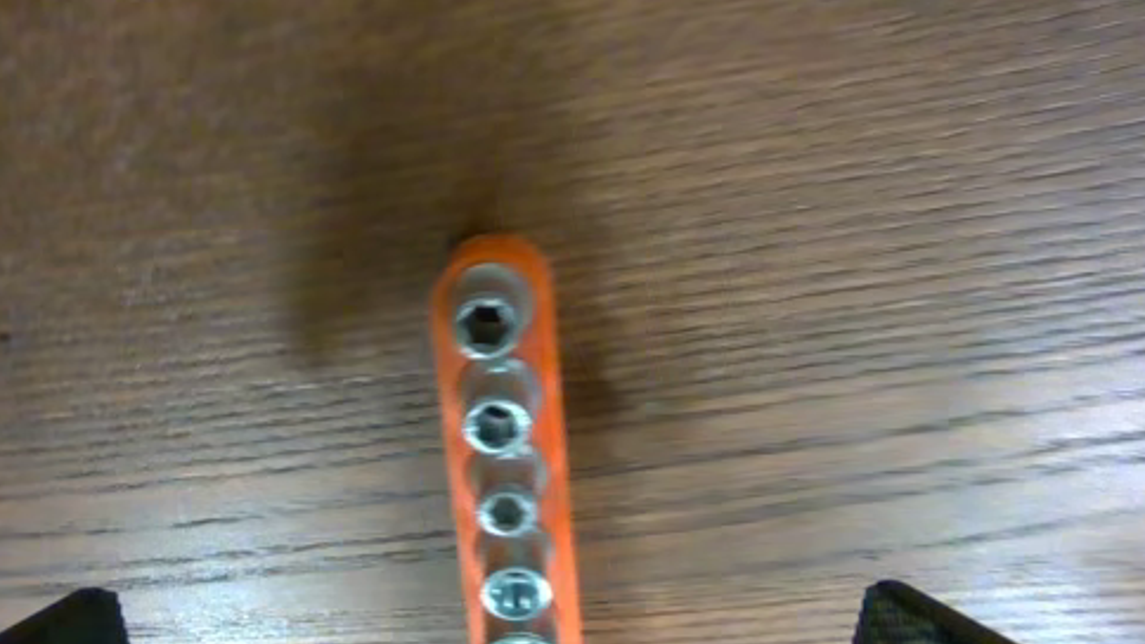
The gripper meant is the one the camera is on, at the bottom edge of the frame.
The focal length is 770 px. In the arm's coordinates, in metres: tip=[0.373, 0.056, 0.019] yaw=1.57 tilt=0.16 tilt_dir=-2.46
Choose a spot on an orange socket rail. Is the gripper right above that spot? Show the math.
Orange socket rail: at (490, 297)
Going straight down, the gripper lands at: (497, 577)
Offset right in the image ≈ -0.001 m
Offset up in the image ≈ 0.040 m
Image right, in the arm's axes = (cos(yaw), sin(yaw)) = (cos(1.57), sin(1.57)) = (0.001, 1.000)
Image up, in the arm's axes = (-sin(yaw), cos(yaw)) = (-1.000, 0.001)
Move = offset right · image right + offset up · image up = -0.001 · (0.001, 1.000) + 0.040 · (-1.000, 0.001) = (-0.040, -0.001) m
New position = tip + move = (0.373, 0.056) + (-0.040, -0.001) = (0.333, 0.055) m
Distance to move = √((-0.040)² + (-0.001)²) = 0.040 m
Lined up (within 0.02 m)? 0.040 ≥ 0.02, so no
